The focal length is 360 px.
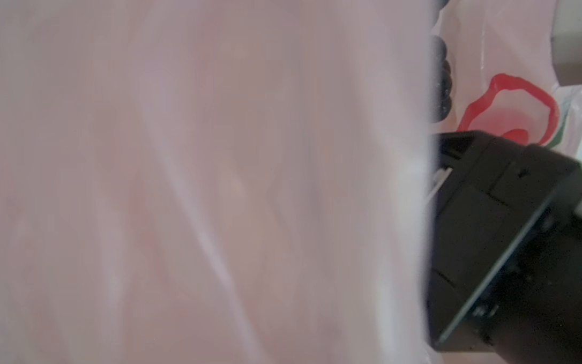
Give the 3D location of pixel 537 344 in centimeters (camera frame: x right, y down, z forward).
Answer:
(7.5, 4.7, 12.1)

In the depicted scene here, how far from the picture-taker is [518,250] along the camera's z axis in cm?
11.6

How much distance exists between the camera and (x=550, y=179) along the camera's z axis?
11.2 centimetres

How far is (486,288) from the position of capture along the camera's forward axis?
0.384 ft

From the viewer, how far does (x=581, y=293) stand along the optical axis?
11.5 cm

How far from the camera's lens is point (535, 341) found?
0.398 feet

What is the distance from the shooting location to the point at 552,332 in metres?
0.118

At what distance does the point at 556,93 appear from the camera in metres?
0.197

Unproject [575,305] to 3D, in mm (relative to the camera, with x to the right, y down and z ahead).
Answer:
(82, 34, 115)

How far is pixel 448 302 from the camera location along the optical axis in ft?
0.382

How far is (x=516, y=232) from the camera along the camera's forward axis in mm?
112
